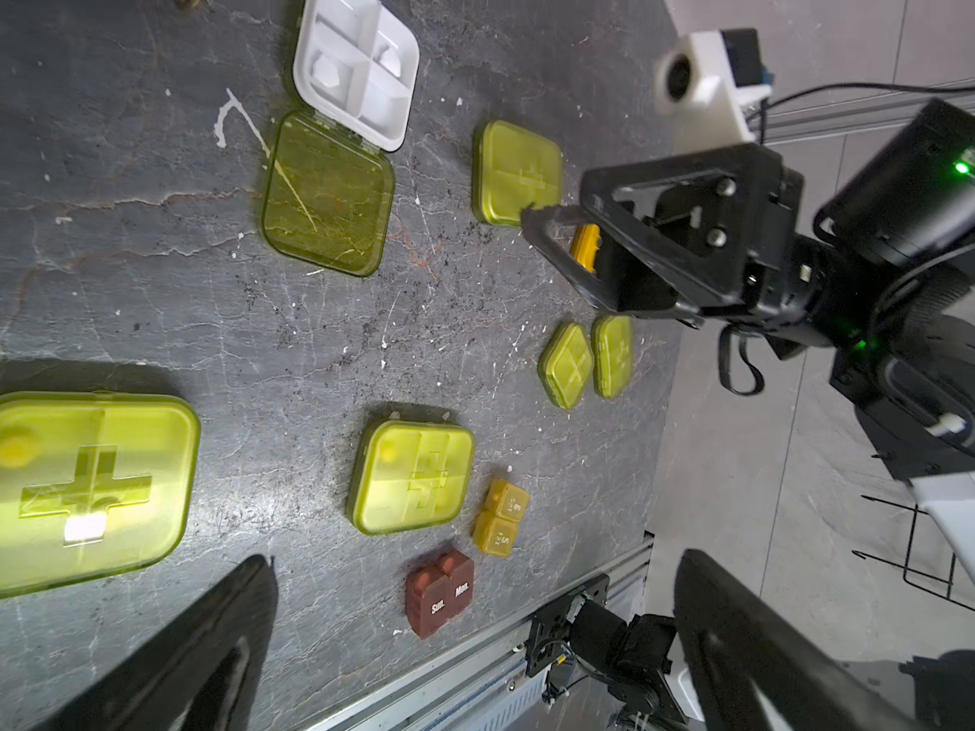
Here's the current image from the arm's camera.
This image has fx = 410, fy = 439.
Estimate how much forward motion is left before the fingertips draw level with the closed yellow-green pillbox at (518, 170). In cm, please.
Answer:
27.7cm
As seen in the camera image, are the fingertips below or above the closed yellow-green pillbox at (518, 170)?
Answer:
below
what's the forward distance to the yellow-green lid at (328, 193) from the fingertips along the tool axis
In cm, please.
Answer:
17.3cm
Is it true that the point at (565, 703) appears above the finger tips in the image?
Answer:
nope
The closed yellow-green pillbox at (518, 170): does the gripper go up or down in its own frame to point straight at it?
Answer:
up
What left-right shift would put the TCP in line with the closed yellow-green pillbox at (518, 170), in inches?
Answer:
right by 1.3in
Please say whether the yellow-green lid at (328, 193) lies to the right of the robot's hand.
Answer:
nope
